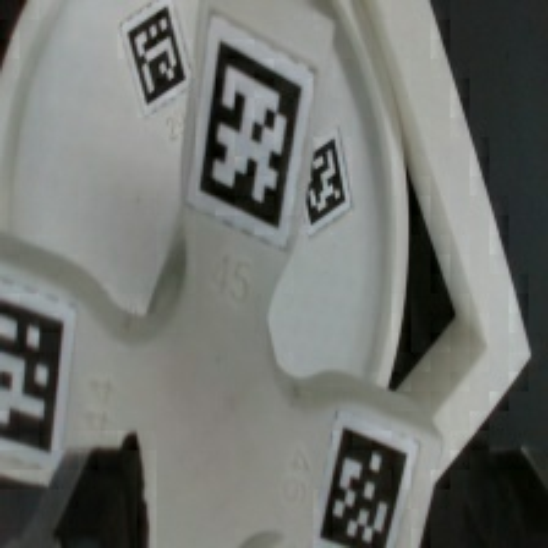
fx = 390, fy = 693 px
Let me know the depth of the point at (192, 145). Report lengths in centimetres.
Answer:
8.9 centimeters
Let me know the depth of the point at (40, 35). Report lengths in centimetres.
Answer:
17.1 centimeters
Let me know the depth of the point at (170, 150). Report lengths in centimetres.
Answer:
19.0 centimeters
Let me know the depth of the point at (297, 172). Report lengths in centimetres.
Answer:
9.2 centimeters
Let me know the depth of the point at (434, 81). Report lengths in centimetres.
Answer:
17.8 centimeters
